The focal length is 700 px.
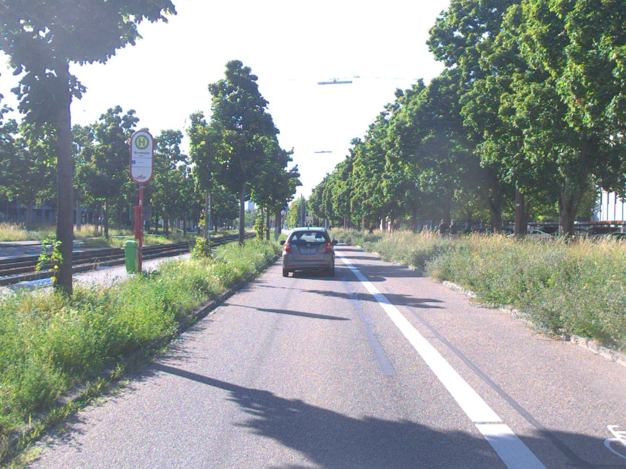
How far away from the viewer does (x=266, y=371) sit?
7644 millimetres

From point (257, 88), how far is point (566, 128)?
522 inches

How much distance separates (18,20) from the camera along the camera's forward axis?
816cm

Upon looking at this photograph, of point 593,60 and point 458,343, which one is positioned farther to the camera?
point 593,60

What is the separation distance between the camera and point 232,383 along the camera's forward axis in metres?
7.07

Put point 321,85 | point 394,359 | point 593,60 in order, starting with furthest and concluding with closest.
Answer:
point 321,85
point 593,60
point 394,359

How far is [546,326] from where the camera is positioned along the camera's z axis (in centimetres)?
1005

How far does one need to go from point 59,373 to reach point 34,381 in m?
0.91

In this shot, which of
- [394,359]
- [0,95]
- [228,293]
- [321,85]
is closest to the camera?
[394,359]

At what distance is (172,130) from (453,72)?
39.3 meters

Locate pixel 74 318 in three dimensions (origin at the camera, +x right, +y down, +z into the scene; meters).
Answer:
(-2.55, 0.86, 7.63)

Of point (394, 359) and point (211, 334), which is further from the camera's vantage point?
point (211, 334)

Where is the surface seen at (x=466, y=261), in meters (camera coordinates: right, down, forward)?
(4.08, 0.68, 18.62)

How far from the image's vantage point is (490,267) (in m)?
14.6

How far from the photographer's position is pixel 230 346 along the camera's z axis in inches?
357

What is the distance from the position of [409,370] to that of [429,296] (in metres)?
8.05

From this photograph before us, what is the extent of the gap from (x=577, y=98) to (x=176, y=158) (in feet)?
185

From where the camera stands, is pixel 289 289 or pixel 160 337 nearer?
pixel 160 337

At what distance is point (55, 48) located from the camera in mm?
9731

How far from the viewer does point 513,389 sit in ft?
22.4

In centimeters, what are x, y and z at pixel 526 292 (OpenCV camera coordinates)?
(365, 95, 1196)

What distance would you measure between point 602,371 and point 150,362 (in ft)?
16.4

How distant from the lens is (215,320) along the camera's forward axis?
11.8m
